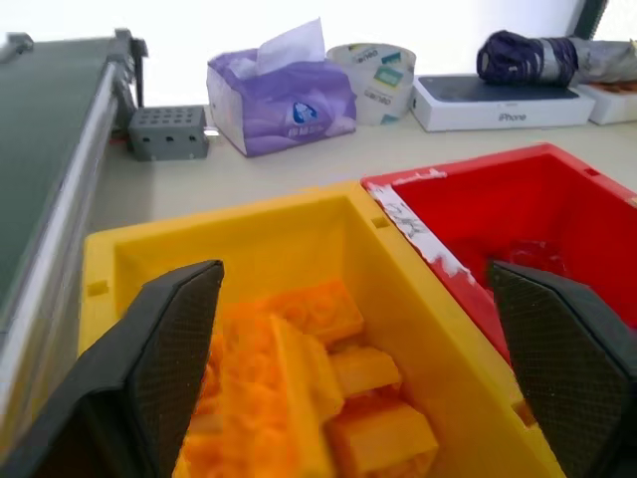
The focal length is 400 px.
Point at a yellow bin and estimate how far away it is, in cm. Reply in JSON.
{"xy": [315, 238], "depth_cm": 19.2}
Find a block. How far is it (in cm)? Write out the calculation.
Position in the image: (363, 368)
Edge pixels: (335, 376), (393, 361)
Span in pixels = √((393 − 335)² + (376 − 361)²) = 60 px
Actual span ≈ 2.6 cm
Distance from the camera = focal length × actual span / span in pixels = 400 × 2.6 / 60 = 17.3 cm
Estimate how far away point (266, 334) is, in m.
0.185
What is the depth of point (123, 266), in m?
0.155
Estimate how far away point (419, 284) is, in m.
0.143
